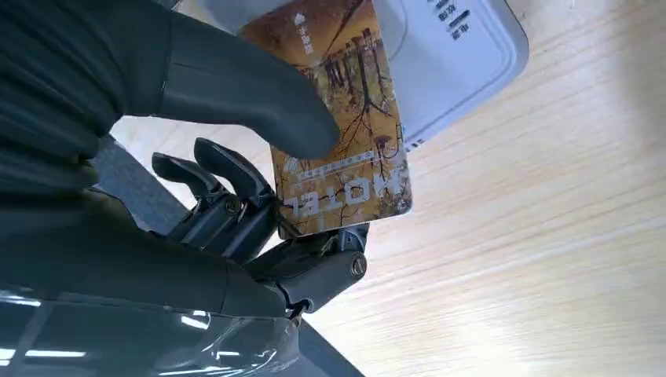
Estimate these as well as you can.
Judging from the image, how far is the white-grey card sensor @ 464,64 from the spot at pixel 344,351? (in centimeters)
28.9 centimeters.
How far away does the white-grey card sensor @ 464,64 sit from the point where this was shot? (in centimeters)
12.7 centimeters.
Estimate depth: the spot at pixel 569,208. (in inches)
7.2 inches.
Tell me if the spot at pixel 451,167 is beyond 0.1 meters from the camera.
Yes.
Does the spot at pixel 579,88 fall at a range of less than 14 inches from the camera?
Yes.
